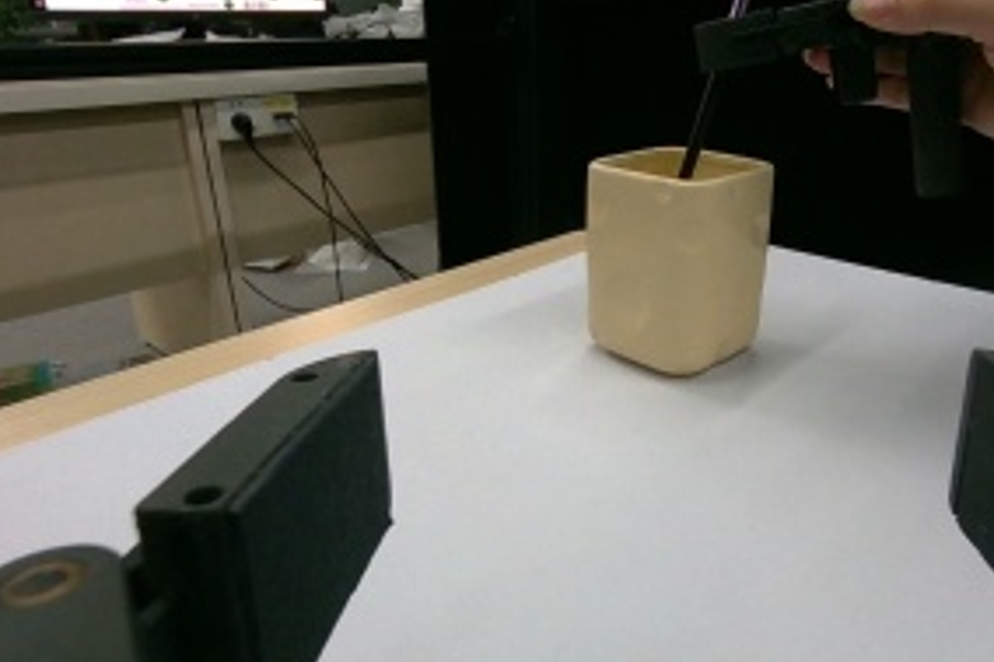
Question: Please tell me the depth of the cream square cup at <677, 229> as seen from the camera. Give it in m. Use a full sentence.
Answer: Measured from the camera, the cream square cup at <677, 229> is 0.381 meters away.

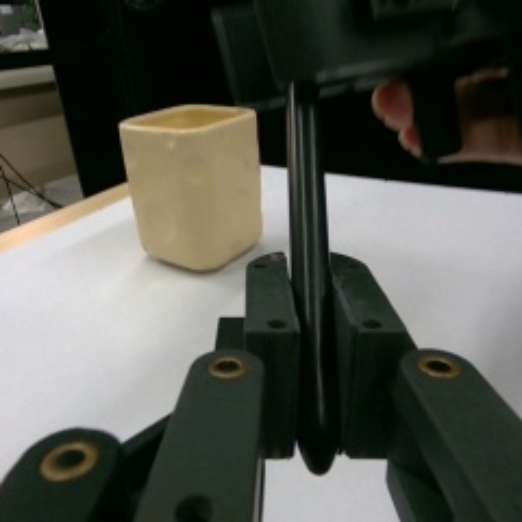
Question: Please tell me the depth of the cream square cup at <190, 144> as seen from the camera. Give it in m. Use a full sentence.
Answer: Measured from the camera, the cream square cup at <190, 144> is 0.311 meters away.

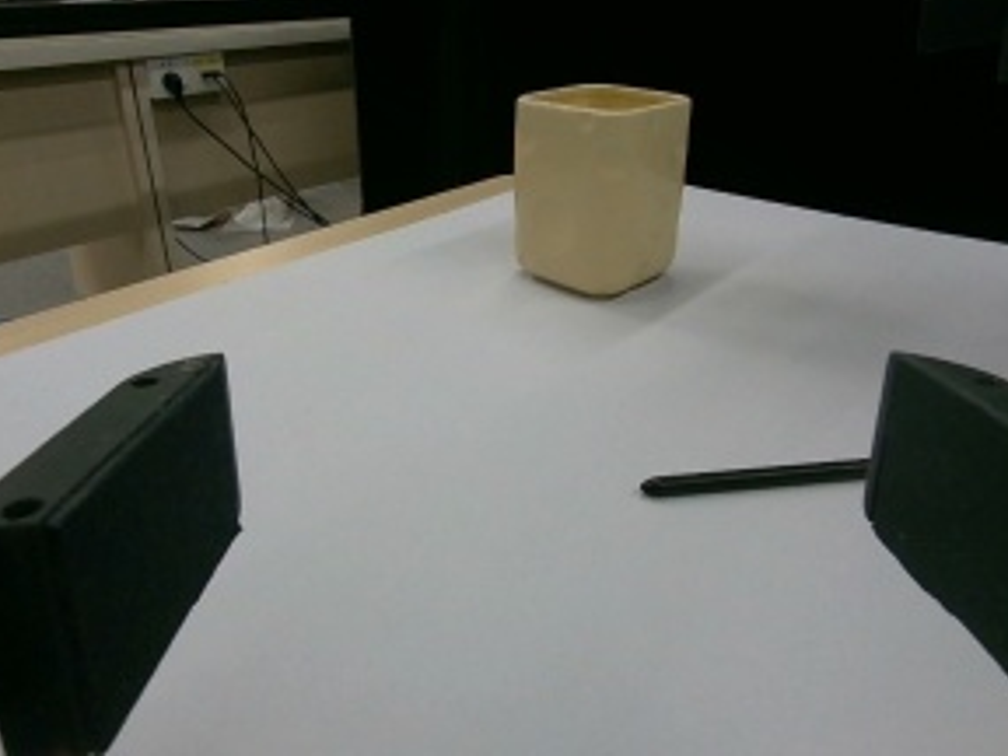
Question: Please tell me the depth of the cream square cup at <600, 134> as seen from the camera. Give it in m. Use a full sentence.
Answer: Measured from the camera, the cream square cup at <600, 134> is 0.405 meters away.

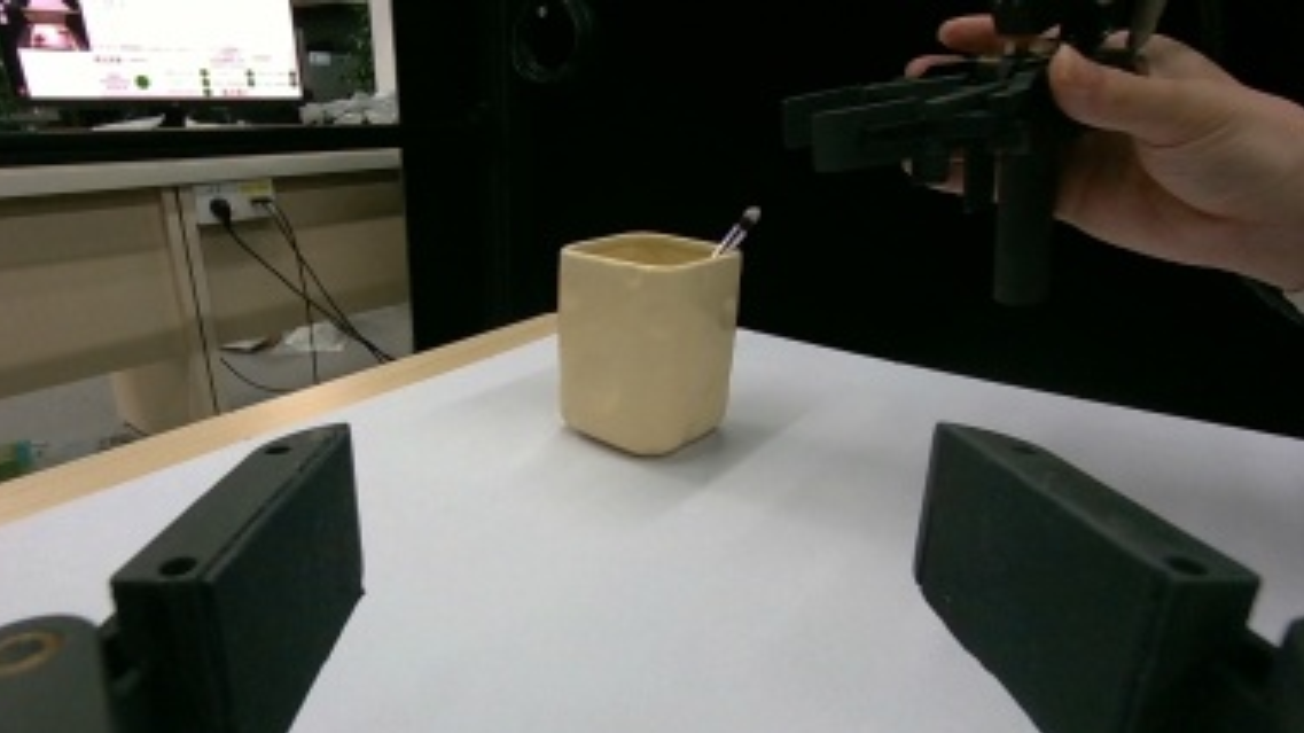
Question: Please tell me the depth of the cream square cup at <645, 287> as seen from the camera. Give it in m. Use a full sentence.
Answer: Measured from the camera, the cream square cup at <645, 287> is 0.379 meters away.

